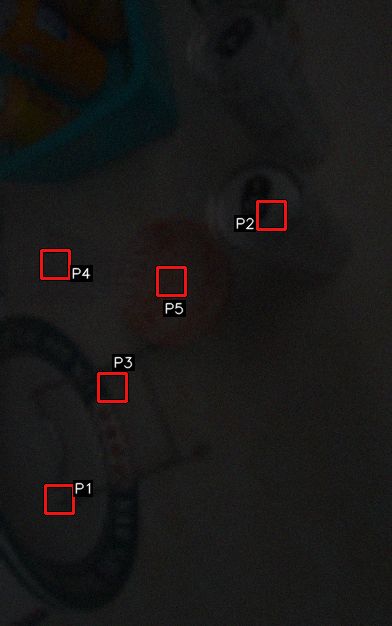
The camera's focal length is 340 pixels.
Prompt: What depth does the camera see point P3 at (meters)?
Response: 0.409

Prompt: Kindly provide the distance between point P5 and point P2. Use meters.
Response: 0.194

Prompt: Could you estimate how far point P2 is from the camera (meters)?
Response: 0.172

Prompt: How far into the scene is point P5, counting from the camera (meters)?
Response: 0.356

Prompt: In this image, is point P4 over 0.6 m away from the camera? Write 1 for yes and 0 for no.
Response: 0

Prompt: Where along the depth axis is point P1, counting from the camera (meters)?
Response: 0.252

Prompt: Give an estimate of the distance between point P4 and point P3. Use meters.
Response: 0.155

